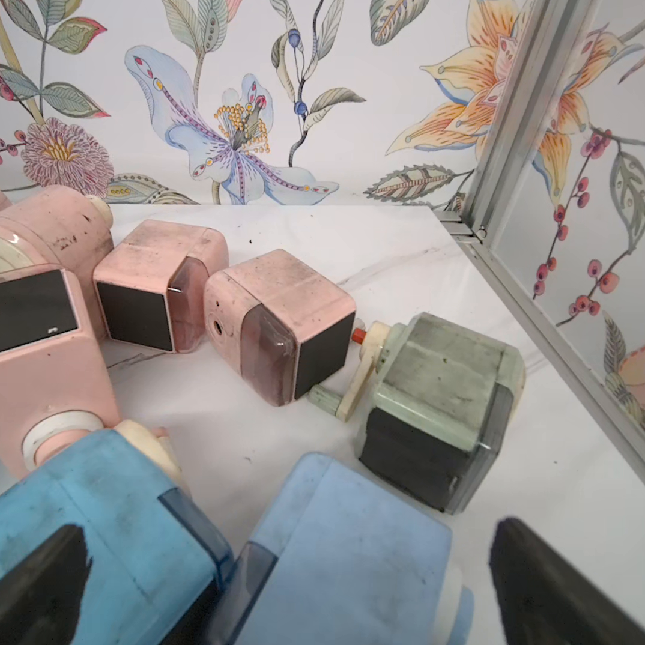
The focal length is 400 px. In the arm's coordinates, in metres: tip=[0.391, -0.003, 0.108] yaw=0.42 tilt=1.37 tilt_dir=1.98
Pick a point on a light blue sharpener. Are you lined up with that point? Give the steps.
Light blue sharpener: pixel (337, 579)
Spot straight below the gripper: (278, 620)
Offset right in the picture ~ 0.019 m
Offset up in the picture ~ 0.010 m
Picture right, in the arm's axes = (cos(yaw), sin(yaw)) = (cos(0.42), sin(0.42)) = (0.913, 0.408)
Picture up, in the arm's axes = (-sin(yaw), cos(yaw)) = (-0.408, 0.913)
Move = offset right * picture right + offset up * picture up = 0.019 * (0.913, 0.408) + 0.010 * (-0.408, 0.913) = (0.013, 0.017) m
Target = tip + move = (0.391, -0.003) + (0.013, 0.017) = (0.404, 0.014) m
Distance to move = sqrt(0.013**2 + 0.017**2) = 0.021 m
Lined up (within 0.02 m)? 0.021 >= 0.02, so no
